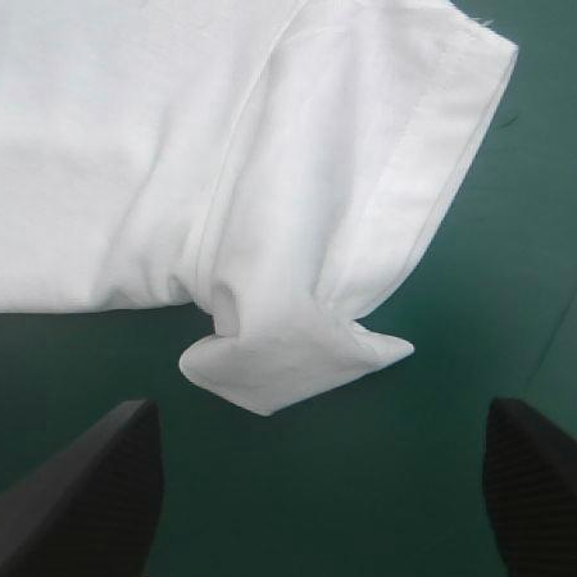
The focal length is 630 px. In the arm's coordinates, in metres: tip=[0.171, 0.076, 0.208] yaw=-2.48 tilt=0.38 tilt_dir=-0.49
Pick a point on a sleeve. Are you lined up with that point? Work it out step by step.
Sleeve: at (416, 155)
Going straight down, the gripper lands at: (361, 365)
Error right in the image ≈ 0.017 m
Error up in the image ≈ 0.078 m
Image right, in the arm's axes = (cos(yaw), sin(yaw)) = (cos(-2.48), sin(-2.48)) = (-0.789, -0.614)
Image up, in the arm's axes = (-sin(yaw), cos(yaw)) = (0.614, -0.789)
Move = error right × image right + error up × image up = 0.017 × (-0.789, -0.614) + 0.078 × (0.614, -0.789) = (0.034, -0.072) m
Goal = tip + move = (0.171, 0.076) + (0.034, -0.072) = (0.205, 0.004) m
Distance to move = √(0.034² + (-0.072)²) = 0.080 m
Lined up (within 0.02 m)? 0.080 ≥ 0.02, so no
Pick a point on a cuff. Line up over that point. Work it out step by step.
Cuff: at (289, 364)
Going straight down, the gripper lands at: (361, 365)
Error right in the image ≈ -0.025 m
Error up in the image ≈ 0.000 m
Image right, in the arm's axes = (cos(yaw), sin(yaw)) = (cos(-2.48), sin(-2.48)) = (-0.789, -0.614)
Image up, in the arm's axes = (-sin(yaw), cos(yaw)) = (0.614, -0.789)
Move = error right × image right + error up × image up = -0.025 × (-0.789, -0.614) + 0.000 × (0.614, -0.789) = (0.020, 0.015) m
Goal = tip + move = (0.171, 0.076) + (0.020, 0.015) = (0.191, 0.091) m
Distance to move = √(0.020² + 0.015²) = 0.025 m
Lined up before moving (within 0.02 m)? 0.025 ≥ 0.02, so no
